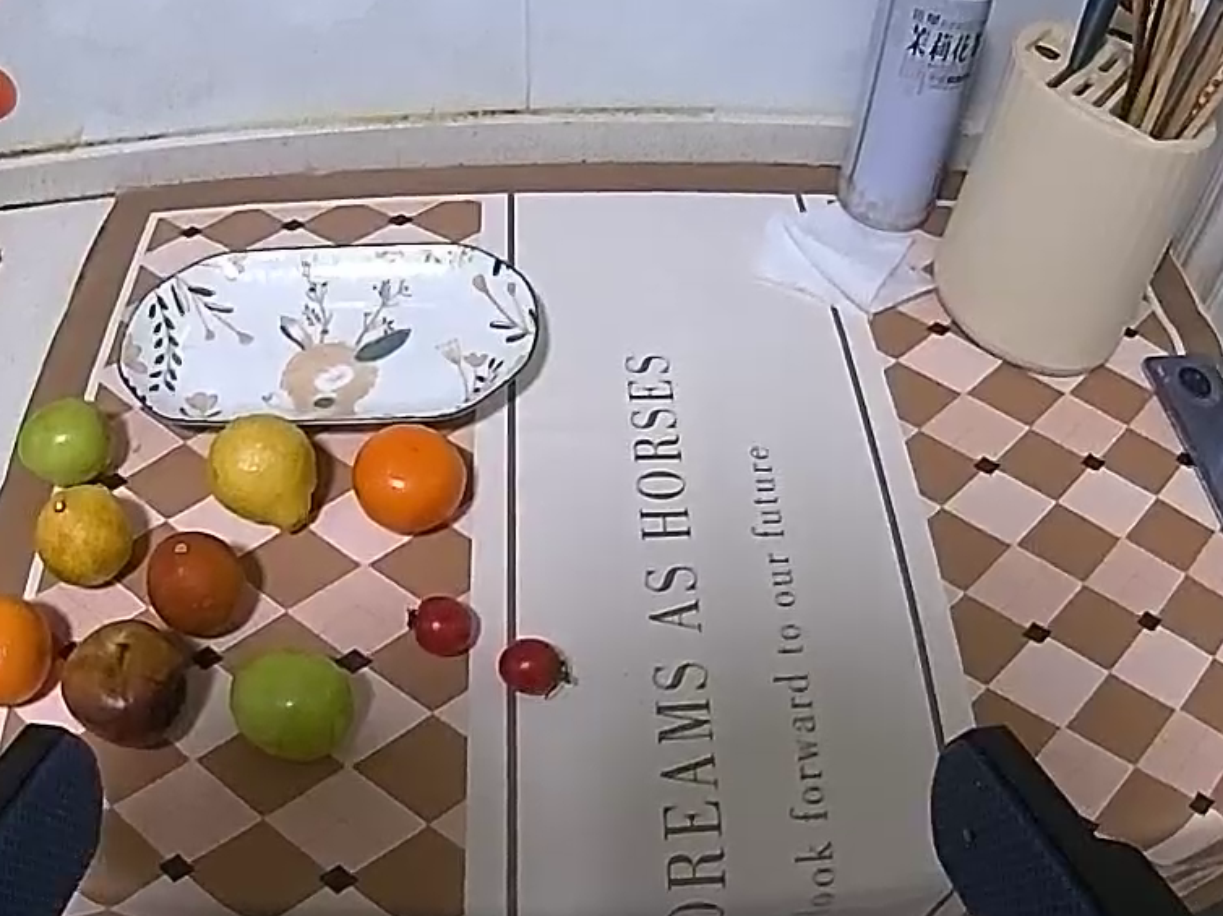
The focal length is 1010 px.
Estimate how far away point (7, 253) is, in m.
0.73
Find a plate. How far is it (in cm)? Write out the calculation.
Position in the image: (320, 336)
Opposite edges: (121, 343), (539, 330)
Apparent size = sqrt((539 - 121)^2 + (343 - 330)^2) = 418 px
Actual size ≈ 27.5 cm
Distance = focal length * actual size / apparent size = 1010 * 27.5 / 418 = 66.4 cm
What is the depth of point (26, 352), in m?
0.66
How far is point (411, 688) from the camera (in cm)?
50.0
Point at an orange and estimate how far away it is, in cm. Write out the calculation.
Position in the image: (409, 475)
Opposite edges: (354, 479), (466, 479)
Apparent size = 466 - 354 = 112 px
Actual size ≈ 6.1 cm
Distance = focal length * actual size / apparent size = 1010 * 6.1 / 112 = 55.0 cm
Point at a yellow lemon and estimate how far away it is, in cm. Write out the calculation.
Position in the image: (265, 461)
Opposite edges: (212, 451), (315, 485)
Apparent size = sqrt((315 - 212)^2 + (485 - 451)^2) = 108 px
Actual size ≈ 6.1 cm
Distance = focal length * actual size / apparent size = 1010 * 6.1 / 108 = 57.0 cm
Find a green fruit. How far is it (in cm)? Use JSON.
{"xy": [292, 702], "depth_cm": 45.8}
